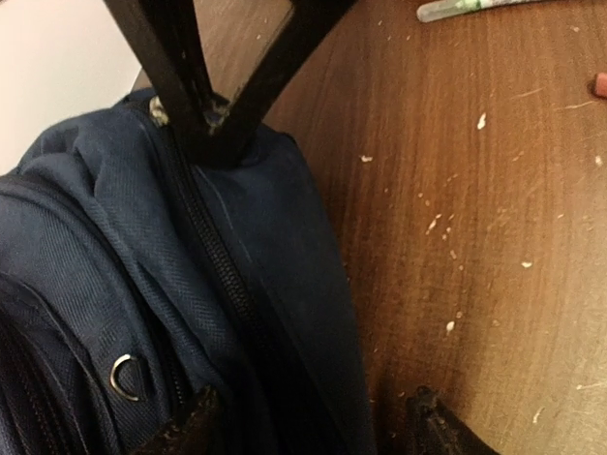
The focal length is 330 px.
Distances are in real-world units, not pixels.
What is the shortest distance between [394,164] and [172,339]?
14.0 cm

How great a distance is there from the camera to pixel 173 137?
99mm

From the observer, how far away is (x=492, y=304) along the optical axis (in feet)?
0.413

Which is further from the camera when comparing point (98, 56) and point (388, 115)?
point (98, 56)

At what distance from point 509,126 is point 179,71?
151 mm

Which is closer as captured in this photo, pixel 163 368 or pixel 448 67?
pixel 163 368

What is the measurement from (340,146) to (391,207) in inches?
2.12

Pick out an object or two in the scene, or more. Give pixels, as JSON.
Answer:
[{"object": "green-white marker", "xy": [497, 4]}]

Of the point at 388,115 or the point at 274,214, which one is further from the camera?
the point at 388,115

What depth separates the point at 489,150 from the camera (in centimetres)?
14.2

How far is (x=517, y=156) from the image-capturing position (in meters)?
0.133

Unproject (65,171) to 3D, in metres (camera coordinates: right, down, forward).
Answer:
(-0.082, -0.020, 0.090)

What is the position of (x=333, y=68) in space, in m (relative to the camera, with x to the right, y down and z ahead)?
(0.021, -0.115, 0.216)

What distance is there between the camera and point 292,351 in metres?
0.091

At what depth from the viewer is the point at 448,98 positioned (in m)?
0.161

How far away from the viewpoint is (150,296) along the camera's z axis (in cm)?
8.2

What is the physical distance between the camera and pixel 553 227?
0.383 feet

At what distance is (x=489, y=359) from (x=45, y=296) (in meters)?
0.176
